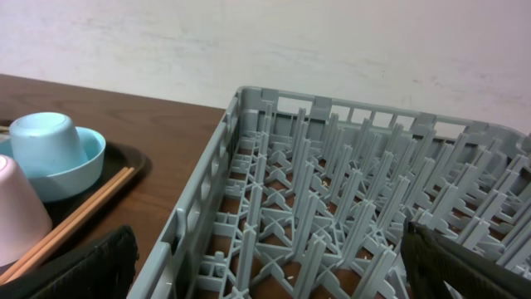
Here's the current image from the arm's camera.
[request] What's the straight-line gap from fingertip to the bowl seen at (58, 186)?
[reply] I'd put it at 12.0 in.
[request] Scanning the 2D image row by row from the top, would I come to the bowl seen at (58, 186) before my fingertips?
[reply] Yes.
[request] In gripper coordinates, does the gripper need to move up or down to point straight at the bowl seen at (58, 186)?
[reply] The gripper should go down.
